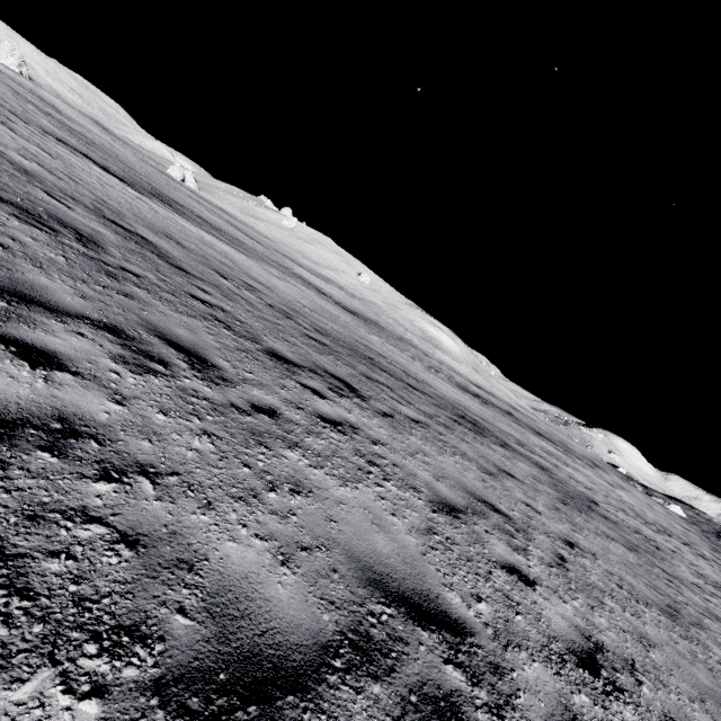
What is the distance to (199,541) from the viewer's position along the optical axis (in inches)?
91.6

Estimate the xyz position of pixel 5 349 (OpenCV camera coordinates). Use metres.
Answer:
(-2.79, -0.08, 2.83)

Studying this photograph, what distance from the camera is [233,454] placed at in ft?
11.2

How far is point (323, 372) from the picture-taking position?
325 inches

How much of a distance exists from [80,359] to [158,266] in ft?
18.1

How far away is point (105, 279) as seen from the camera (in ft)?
18.0

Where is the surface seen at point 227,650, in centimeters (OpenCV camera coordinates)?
(-68, 148, 183)

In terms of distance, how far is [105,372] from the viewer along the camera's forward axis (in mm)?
3361

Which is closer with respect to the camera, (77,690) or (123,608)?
(77,690)

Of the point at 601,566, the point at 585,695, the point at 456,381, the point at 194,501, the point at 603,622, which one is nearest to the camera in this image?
the point at 194,501

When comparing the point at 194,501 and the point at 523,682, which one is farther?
the point at 523,682

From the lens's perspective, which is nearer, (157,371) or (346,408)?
(157,371)

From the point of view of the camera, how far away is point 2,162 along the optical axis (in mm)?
8156

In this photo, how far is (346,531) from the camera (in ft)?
11.1

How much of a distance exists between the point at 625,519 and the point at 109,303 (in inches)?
817

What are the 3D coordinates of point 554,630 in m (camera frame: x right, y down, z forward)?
(2.15, 2.99, 3.99)

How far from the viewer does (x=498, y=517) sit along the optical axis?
632cm

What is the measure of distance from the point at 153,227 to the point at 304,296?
33.1 feet

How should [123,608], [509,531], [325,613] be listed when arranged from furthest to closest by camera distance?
[509,531] → [325,613] → [123,608]

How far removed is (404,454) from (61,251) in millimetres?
6334

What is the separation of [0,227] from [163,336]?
2.70 m

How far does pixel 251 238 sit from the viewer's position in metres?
47.9

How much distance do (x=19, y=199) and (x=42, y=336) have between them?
5.26 metres
